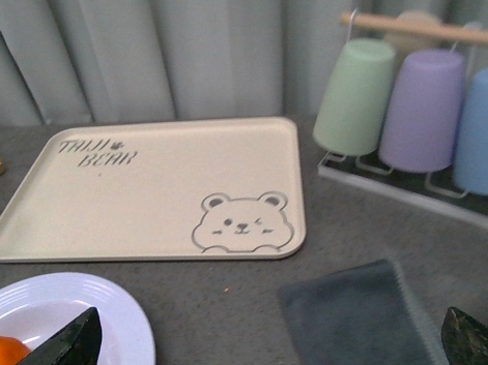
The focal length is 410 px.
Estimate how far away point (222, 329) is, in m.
0.39
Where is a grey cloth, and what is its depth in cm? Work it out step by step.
Location: (367, 342)
Edges: (300, 355), (428, 318)
Size in pixels = √((428 - 300)² + (355 - 318)²) = 133 px
Physical size ≈ 12.0 cm
Distance = focal length × physical size / size in pixels = 410 × 12.0 / 133 = 37.0 cm
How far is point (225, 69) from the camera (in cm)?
60.0
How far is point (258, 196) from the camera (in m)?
0.52
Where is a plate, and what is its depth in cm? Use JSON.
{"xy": [35, 306], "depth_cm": 40.4}
